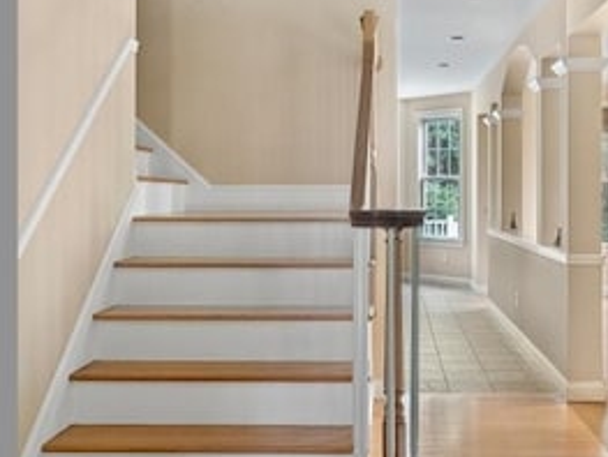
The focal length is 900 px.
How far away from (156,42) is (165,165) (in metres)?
0.79

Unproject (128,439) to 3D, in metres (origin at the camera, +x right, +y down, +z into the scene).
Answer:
(-0.59, 0.71, 3.13)

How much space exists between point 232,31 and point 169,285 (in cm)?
232

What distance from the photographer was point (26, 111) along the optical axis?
300cm

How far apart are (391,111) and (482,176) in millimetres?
5553

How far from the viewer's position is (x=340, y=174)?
563 centimetres

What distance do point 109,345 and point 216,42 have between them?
267 cm

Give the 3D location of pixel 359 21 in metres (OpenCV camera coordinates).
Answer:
(0.35, -1.31, 5.61)

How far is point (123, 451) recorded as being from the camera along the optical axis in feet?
9.97

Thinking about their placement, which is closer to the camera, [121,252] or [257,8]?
[121,252]

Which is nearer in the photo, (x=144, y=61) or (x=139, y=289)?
(x=139, y=289)

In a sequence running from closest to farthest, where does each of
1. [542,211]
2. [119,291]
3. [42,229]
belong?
[42,229] < [119,291] < [542,211]

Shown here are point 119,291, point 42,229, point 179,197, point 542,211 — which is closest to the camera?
point 42,229

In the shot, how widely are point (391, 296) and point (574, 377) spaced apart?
2.89 metres

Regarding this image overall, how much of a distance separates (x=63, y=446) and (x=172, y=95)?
309 cm

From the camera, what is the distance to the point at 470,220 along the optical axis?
454 inches

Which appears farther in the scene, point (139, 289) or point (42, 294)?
point (139, 289)

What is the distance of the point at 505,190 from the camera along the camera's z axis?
29.8 feet

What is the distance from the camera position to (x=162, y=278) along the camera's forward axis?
3.93 meters

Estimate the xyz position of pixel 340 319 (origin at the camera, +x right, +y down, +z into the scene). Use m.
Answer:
(0.15, 0.35, 3.50)

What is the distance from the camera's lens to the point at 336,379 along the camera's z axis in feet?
10.7

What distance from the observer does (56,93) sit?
130 inches

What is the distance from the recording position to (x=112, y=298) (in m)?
3.91
